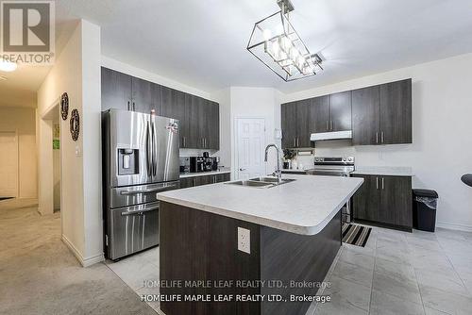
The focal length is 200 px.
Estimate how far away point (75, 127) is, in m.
2.373
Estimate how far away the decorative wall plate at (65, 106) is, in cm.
265.4
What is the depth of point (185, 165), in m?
4.098
